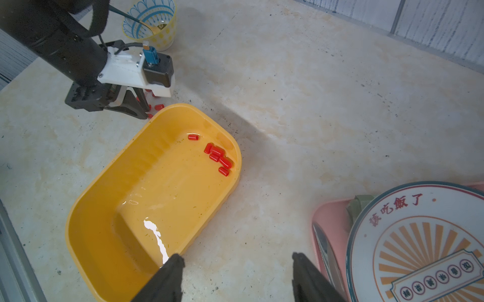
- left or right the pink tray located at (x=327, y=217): right
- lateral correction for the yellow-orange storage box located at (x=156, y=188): left
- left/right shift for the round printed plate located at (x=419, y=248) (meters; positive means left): -0.21
